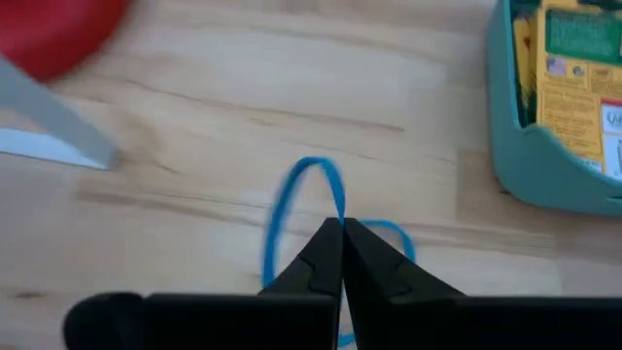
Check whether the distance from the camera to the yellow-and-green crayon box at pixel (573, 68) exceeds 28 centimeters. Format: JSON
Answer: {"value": false}
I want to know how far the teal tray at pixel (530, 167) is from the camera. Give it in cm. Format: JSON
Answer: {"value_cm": 14.3}
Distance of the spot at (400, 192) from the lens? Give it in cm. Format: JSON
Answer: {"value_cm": 17.7}
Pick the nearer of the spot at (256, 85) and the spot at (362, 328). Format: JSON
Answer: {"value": "spot at (362, 328)"}
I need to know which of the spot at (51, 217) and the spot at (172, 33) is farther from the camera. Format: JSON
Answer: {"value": "spot at (172, 33)"}
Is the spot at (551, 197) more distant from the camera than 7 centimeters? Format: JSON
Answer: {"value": true}
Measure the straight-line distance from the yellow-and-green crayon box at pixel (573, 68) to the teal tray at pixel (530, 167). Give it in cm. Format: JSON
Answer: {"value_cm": 6.1}
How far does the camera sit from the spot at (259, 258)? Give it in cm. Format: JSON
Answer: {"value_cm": 16.6}
